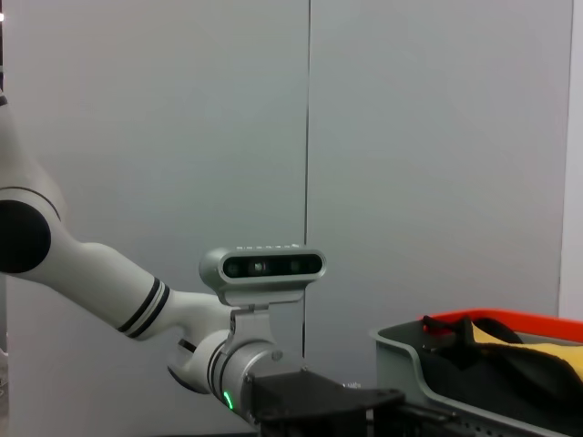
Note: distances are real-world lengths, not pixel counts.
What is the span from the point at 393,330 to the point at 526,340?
0.192 metres

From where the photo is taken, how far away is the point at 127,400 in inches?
31.41

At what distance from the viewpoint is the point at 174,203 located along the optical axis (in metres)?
0.797

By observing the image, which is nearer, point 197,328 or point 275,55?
point 197,328

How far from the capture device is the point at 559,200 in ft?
2.789

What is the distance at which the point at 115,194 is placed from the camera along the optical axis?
78.7cm

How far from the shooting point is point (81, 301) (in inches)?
19.08

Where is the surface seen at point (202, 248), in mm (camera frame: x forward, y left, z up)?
(804, 138, -42)

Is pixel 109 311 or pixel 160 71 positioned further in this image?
pixel 160 71

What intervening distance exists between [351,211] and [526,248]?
0.277m

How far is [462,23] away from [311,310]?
485 mm

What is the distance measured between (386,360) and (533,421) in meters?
0.135

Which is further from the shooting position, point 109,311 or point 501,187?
point 501,187

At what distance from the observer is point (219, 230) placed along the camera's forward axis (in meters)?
0.805

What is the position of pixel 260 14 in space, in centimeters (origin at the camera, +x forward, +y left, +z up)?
(79.6, 5.3, 29.5)

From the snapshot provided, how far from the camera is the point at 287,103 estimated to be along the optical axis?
808 mm

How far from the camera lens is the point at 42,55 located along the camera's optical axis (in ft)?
2.517
